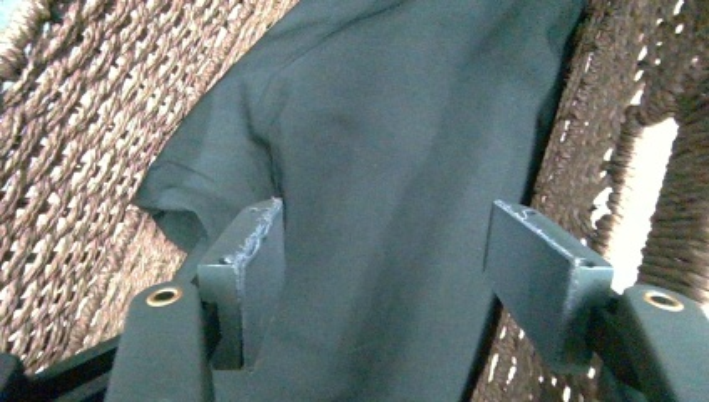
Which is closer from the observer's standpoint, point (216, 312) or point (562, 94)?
point (216, 312)

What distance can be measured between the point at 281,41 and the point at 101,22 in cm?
9.1

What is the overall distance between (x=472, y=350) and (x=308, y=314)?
0.277 ft

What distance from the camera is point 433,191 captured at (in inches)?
7.49

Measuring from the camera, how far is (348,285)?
18.0 cm

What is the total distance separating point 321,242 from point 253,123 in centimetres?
7.8

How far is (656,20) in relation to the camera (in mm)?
173

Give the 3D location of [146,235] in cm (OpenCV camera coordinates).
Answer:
(-14.0, 2.3, 24.3)

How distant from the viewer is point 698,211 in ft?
0.355

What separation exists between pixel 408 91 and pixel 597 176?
0.100 m

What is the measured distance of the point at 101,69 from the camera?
0.598ft

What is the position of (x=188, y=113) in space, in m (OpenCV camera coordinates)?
(-0.107, -0.057, 0.232)

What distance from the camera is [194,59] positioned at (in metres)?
0.247

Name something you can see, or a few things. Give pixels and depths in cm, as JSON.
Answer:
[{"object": "basket wall", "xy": [76, 126], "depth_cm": 18.1}, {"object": "cloth", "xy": [402, 109], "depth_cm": 18.8}]

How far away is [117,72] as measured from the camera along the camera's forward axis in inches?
7.58

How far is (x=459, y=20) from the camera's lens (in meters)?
0.190

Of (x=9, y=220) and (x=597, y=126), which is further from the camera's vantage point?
(x=597, y=126)

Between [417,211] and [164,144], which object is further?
[164,144]
